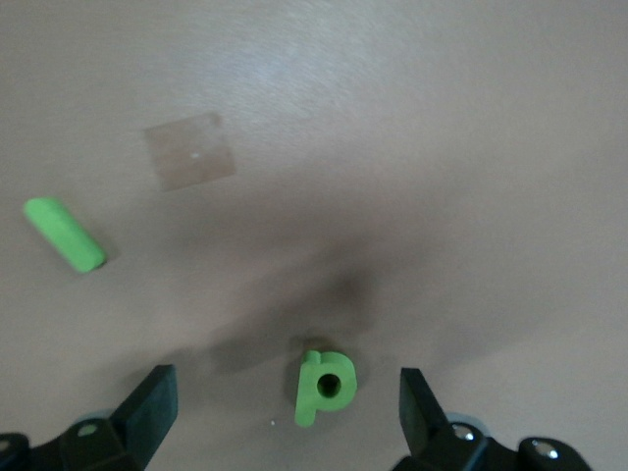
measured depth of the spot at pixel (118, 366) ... 16.2 centimeters
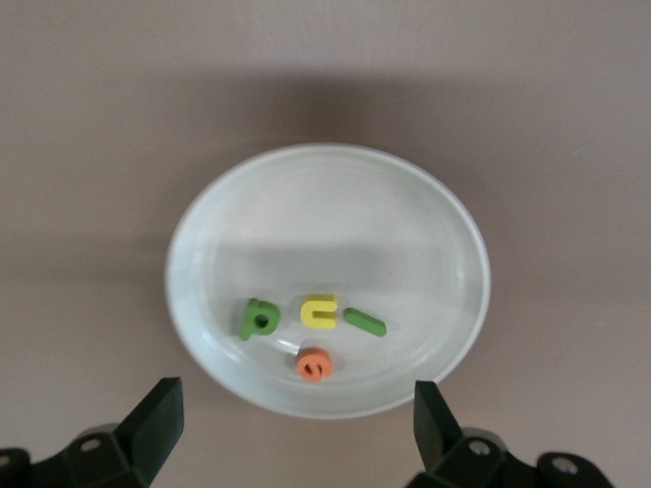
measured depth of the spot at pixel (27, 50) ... 21.0 centimeters
